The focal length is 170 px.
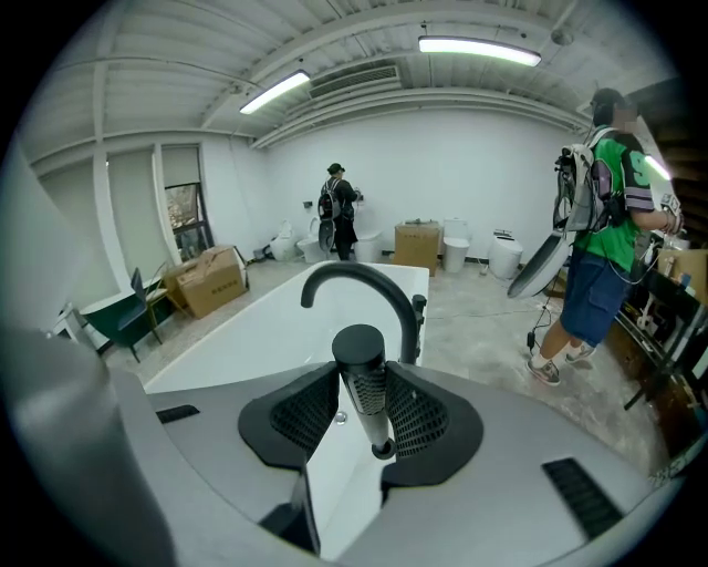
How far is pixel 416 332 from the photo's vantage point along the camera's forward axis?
223 mm

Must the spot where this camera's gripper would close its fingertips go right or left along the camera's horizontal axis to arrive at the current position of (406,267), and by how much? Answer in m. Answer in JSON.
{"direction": "right", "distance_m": 0.269}

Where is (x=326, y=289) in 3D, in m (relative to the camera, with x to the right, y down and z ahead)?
(-0.250, 0.050, 1.122)

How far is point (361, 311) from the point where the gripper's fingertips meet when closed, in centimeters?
100.8

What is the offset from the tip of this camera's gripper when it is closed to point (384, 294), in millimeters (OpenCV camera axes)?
(34, -38, 105)

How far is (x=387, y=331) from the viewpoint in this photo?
1.07 metres

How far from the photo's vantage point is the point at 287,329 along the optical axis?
2.757 feet

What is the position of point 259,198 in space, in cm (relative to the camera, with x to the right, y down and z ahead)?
(-231.5, -185.9, 312.9)

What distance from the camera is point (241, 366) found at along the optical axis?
0.59m

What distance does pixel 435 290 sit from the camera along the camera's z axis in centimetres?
182.8

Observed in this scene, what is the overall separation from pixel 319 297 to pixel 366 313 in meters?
0.33

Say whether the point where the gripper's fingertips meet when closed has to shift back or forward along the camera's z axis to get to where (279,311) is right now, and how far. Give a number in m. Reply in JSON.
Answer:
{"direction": "forward", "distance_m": 0.698}

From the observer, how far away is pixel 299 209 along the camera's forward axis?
332.1cm

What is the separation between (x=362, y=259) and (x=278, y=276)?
1418 millimetres

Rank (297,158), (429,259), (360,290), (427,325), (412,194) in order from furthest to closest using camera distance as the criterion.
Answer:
(297,158) > (412,194) > (429,259) > (427,325) > (360,290)

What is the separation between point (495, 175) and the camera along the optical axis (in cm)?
188.7

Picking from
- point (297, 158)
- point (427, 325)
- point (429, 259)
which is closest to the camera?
point (427, 325)

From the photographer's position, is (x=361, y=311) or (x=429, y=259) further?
(x=429, y=259)

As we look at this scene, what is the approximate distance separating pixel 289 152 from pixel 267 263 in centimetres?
241.3

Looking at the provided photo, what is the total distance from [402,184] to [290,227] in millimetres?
2445

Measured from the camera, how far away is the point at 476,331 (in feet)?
3.92

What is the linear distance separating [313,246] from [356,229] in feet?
2.74

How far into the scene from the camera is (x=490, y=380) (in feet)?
2.63

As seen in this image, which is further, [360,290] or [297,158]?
[297,158]

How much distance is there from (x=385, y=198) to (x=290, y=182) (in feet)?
7.00

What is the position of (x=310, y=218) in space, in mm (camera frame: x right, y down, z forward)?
(-1127, -1349, 3317)
